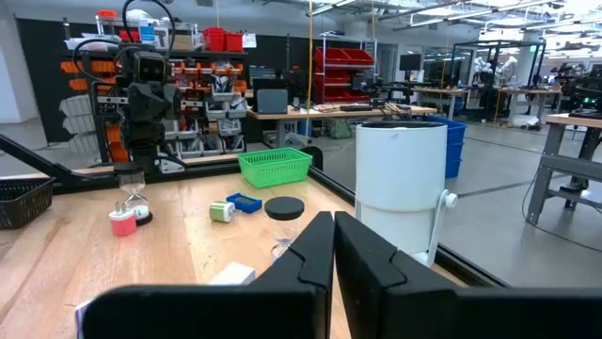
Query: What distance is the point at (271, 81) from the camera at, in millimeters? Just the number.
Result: 2278
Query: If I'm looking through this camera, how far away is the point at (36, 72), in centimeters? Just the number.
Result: 323
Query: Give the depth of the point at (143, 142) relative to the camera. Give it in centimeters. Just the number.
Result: 67
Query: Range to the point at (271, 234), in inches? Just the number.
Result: 19
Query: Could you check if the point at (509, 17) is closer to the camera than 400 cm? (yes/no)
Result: No.
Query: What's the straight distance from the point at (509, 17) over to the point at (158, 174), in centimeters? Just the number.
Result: 620
